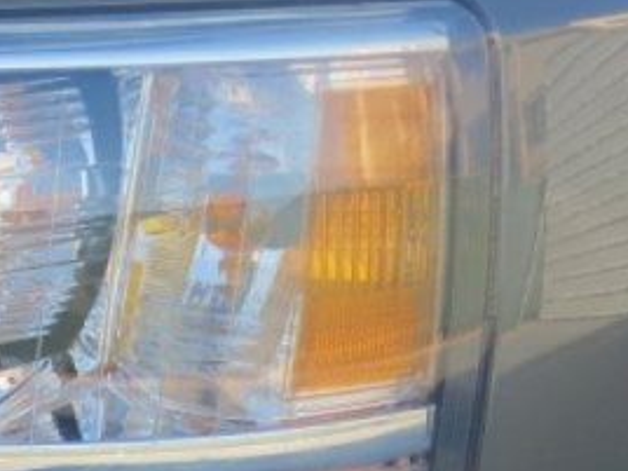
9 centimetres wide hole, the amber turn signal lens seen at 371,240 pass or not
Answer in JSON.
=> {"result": true}
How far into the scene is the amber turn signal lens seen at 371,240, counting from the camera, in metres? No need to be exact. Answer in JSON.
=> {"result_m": 1.23}
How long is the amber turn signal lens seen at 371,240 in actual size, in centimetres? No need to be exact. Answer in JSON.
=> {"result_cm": 12}
